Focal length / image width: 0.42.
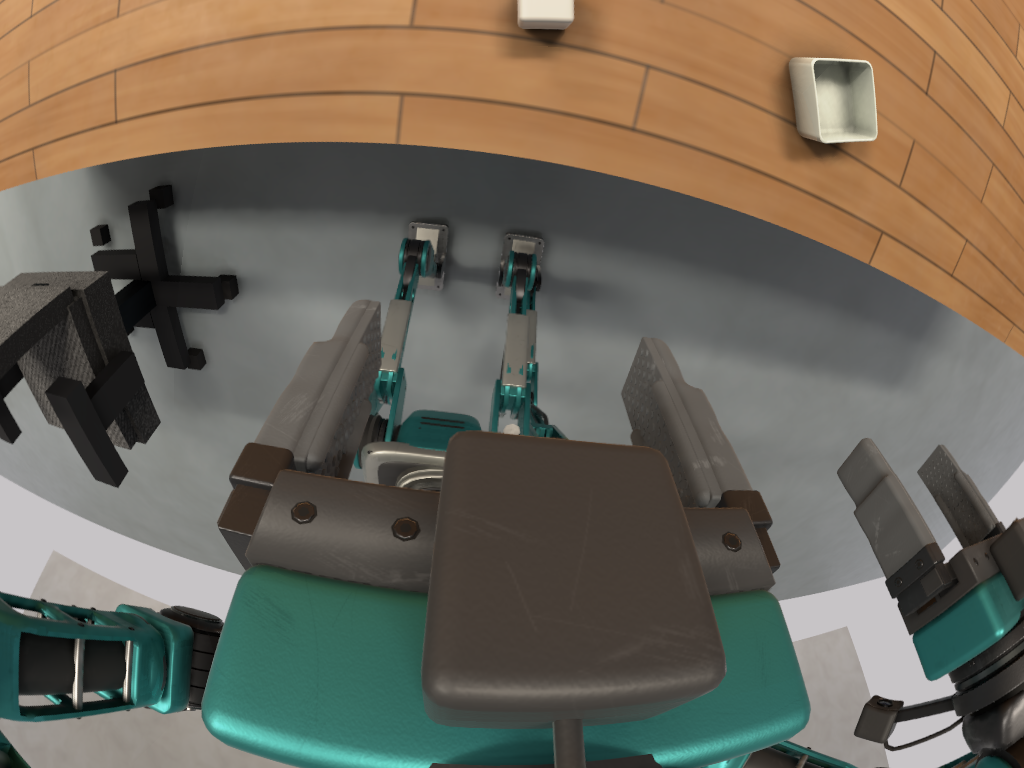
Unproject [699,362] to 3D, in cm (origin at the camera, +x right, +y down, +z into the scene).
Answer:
(68.8, -7.9, 147.7)

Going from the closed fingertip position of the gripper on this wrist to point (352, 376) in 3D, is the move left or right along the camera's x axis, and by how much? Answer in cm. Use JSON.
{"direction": "left", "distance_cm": 4.2}

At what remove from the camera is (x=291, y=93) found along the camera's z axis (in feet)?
1.041

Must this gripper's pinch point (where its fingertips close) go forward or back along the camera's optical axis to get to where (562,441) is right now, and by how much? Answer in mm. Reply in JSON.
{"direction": "back", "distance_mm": 100}

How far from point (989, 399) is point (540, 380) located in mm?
3238

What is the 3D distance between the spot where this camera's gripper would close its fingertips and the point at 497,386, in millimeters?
509

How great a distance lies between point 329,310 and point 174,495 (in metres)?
1.893

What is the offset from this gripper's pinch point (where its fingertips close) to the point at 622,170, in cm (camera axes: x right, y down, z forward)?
(11.0, -19.8, 22.2)

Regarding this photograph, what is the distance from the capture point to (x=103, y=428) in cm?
69.5

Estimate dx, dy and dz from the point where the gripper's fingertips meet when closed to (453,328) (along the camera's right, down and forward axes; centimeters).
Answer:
(-19.0, -16.8, 122.8)

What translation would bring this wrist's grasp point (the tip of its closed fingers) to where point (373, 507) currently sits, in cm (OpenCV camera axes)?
(-2.2, 3.4, -9.0)

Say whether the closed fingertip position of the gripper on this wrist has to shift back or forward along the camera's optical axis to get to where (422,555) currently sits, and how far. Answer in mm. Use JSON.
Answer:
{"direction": "back", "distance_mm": 95}

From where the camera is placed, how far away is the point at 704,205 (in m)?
1.123

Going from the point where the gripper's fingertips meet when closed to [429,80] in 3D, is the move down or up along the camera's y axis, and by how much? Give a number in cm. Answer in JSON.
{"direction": "up", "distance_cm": 26.7}

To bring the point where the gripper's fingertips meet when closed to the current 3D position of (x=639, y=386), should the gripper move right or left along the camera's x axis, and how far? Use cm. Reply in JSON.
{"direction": "right", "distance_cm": 4.7}

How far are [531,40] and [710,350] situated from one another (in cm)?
135.4

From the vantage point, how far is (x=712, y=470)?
0.337ft

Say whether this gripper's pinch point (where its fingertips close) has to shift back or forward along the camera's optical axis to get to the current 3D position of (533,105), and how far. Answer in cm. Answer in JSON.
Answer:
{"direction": "forward", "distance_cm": 18.4}

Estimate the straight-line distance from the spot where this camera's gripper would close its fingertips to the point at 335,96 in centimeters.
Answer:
35.5

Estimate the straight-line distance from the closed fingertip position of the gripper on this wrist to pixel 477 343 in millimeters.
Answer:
1276
